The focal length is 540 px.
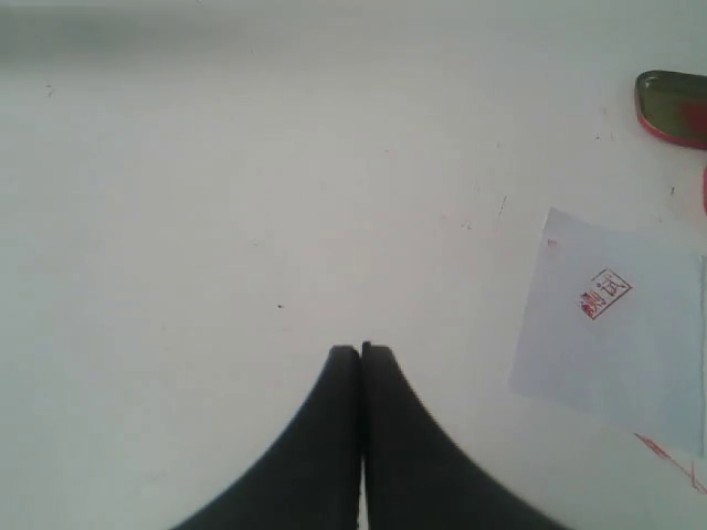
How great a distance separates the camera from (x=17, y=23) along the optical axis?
50.3cm

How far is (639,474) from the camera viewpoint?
11.13 inches

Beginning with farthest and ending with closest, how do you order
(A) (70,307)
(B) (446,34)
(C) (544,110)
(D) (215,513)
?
(B) (446,34), (C) (544,110), (A) (70,307), (D) (215,513)

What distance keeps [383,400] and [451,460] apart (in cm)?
1.9

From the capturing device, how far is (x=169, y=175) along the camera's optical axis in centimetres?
39.8

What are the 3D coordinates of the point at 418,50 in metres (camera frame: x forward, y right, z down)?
(0.497, 0.060, -0.173)

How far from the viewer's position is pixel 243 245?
1.187 ft

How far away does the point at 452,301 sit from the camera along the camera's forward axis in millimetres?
341

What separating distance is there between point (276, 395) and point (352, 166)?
18.3 cm

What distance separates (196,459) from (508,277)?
0.214m

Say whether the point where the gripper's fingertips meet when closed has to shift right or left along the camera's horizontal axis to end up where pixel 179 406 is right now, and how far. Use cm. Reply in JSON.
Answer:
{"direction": "left", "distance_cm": 9.5}

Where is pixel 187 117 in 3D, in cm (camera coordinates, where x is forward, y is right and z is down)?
(43.5, -13.1, -9.8)

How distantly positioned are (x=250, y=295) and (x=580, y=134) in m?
0.289

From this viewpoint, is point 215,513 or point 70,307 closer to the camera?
point 215,513

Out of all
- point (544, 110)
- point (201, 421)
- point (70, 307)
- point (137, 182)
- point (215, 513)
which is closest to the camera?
point (215, 513)

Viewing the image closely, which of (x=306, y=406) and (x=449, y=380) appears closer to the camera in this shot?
(x=306, y=406)

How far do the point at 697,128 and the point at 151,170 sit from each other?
0.425 m

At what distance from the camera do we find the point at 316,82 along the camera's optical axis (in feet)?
1.530

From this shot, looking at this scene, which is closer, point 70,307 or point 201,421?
point 201,421

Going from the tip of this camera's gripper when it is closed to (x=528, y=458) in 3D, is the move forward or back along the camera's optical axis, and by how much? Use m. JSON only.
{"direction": "forward", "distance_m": 0.166}

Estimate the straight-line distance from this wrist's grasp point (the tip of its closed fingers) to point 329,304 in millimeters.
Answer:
218

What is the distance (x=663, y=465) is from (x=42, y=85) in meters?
0.510

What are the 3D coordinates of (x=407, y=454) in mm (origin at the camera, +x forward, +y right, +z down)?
(76, 8, 30)

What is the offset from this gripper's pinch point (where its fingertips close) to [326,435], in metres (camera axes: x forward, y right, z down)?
(-0.039, -0.005, -0.003)

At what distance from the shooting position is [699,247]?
14.65 inches

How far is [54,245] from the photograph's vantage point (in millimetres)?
357

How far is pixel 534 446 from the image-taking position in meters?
0.289
